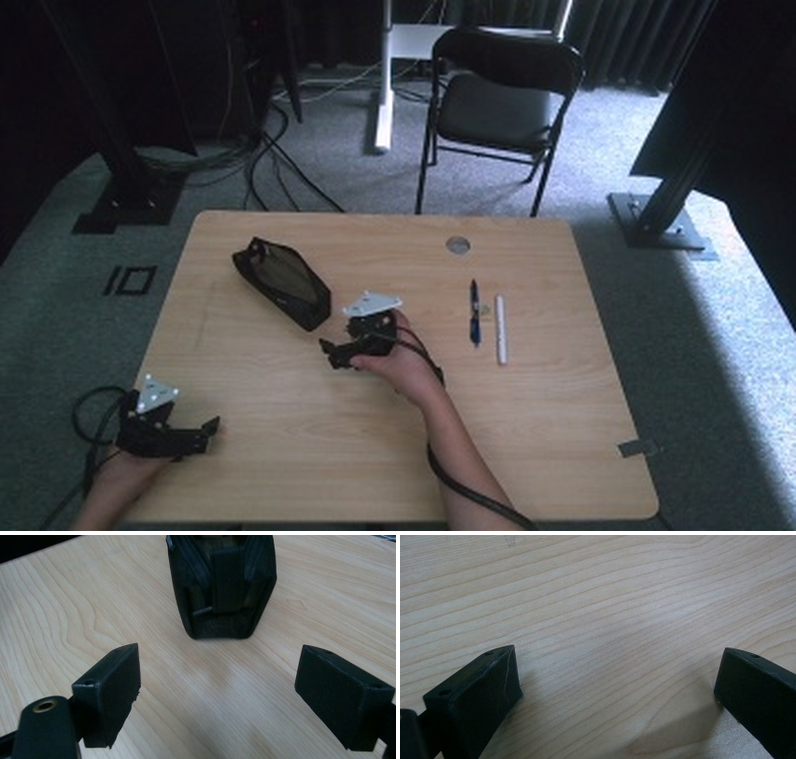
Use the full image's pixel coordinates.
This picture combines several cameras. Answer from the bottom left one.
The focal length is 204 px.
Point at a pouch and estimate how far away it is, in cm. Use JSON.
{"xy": [222, 586], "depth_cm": 12.4}
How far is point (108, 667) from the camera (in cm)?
7.3
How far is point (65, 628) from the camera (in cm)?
19.3
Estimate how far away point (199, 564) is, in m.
0.13
